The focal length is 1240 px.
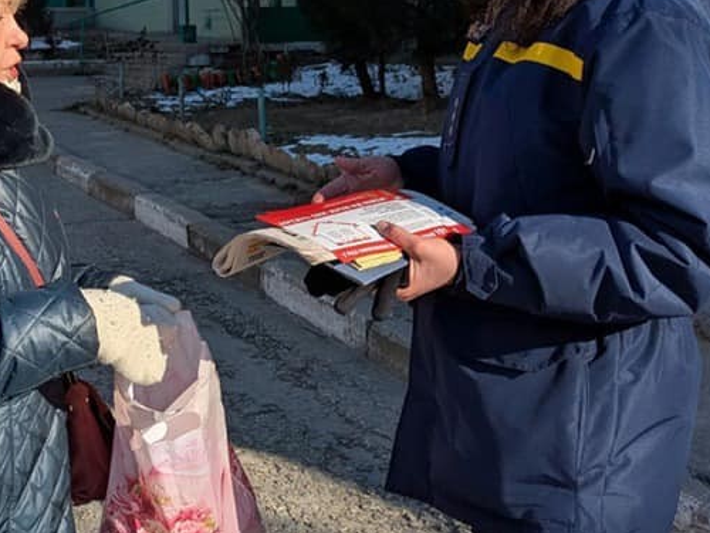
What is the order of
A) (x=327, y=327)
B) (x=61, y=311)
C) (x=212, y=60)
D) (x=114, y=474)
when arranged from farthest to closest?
1. (x=212, y=60)
2. (x=327, y=327)
3. (x=114, y=474)
4. (x=61, y=311)

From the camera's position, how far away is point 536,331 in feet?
6.51

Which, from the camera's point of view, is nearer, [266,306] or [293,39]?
[266,306]

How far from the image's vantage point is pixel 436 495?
2.14 m

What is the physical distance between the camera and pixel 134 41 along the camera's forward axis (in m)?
21.9

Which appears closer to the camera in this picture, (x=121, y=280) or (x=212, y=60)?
(x=121, y=280)

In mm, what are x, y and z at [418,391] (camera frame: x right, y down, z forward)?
(108, 219, 2239)

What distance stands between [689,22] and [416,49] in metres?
10.8

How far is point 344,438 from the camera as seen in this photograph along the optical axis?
4.98 metres

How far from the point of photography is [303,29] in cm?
2048

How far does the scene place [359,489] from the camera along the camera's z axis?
14.7ft

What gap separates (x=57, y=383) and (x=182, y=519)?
33 centimetres

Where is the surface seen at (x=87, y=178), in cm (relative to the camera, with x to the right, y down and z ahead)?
(-242, -79, 1099)

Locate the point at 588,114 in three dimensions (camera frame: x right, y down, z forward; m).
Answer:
(0.34, -0.22, 1.86)

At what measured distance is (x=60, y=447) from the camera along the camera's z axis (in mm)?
2100

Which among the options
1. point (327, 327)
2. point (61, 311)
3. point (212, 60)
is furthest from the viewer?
point (212, 60)

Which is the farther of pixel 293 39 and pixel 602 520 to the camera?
pixel 293 39

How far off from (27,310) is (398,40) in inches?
433

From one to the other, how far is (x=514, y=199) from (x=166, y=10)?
1017 inches

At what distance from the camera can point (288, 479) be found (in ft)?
14.9

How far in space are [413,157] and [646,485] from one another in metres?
0.79

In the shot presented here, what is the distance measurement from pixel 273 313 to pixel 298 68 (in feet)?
37.6

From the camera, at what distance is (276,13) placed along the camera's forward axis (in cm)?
2024
